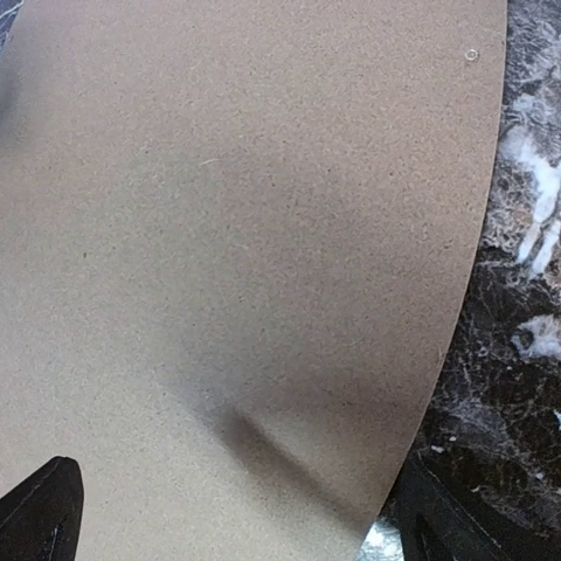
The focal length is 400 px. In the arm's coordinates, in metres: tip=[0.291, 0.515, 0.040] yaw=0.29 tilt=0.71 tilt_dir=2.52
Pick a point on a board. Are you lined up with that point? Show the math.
Board: at (226, 210)
Where the gripper would land, going straight down: (274, 458)
Error right in the image ≈ -0.014 m
Error up in the image ≈ 0.077 m
Image right, in the arm's axes = (cos(yaw), sin(yaw)) = (cos(0.29), sin(0.29)) = (0.958, 0.286)
Image up, in the arm's axes = (-sin(yaw), cos(yaw)) = (-0.286, 0.958)
Move = error right × image right + error up × image up = -0.014 × (0.958, 0.286) + 0.077 × (-0.286, 0.958) = (-0.035, 0.070) m
Target = tip + move = (0.291, 0.515) + (-0.035, 0.070) = (0.256, 0.585) m
Distance to move = √((-0.035)² + 0.070²) = 0.078 m
Lined up (within 0.02 m)? 0.078 ≥ 0.02, so no
